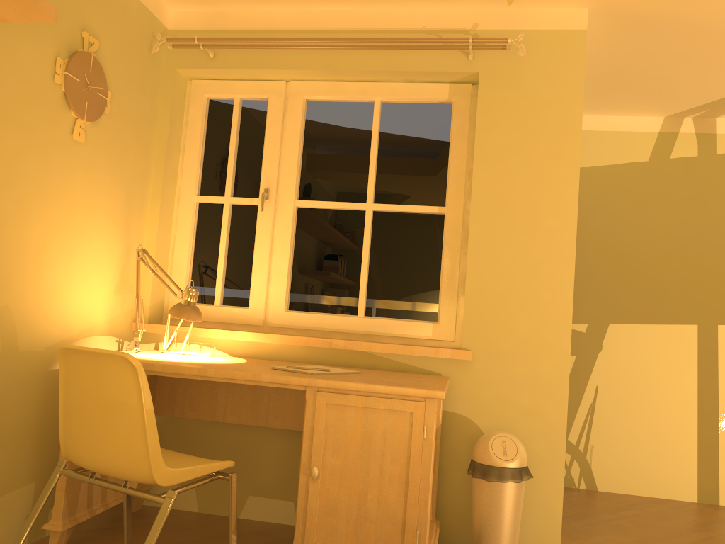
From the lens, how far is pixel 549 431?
2.66 m

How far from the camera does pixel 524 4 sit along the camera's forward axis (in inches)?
111

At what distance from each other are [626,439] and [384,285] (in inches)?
80.4

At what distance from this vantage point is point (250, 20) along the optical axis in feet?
10.1

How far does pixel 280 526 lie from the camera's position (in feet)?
9.10

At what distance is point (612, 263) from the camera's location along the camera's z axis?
403 cm

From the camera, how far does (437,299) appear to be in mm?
2945

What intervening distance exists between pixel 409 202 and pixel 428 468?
136 cm

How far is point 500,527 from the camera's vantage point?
2.39 meters

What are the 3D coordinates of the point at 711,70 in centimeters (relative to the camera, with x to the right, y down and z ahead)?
(185, -107, 333)

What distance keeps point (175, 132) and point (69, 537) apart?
1.89 meters

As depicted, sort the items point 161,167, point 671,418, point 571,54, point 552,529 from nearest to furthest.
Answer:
point 552,529, point 571,54, point 161,167, point 671,418

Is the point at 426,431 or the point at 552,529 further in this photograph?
the point at 552,529

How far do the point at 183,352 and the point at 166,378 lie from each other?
21 cm

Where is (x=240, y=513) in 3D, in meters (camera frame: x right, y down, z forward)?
(-0.55, 1.09, 2.85)

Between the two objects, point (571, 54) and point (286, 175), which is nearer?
point (571, 54)

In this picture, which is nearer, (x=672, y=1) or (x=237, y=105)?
(x=672, y=1)

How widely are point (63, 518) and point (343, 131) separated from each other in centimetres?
204

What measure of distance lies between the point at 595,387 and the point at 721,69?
196cm

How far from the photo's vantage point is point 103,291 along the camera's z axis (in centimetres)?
272

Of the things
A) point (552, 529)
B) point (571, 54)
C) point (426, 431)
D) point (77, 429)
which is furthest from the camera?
point (571, 54)

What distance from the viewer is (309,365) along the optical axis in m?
2.56

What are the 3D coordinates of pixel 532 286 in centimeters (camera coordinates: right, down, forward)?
(74, 6, 273)
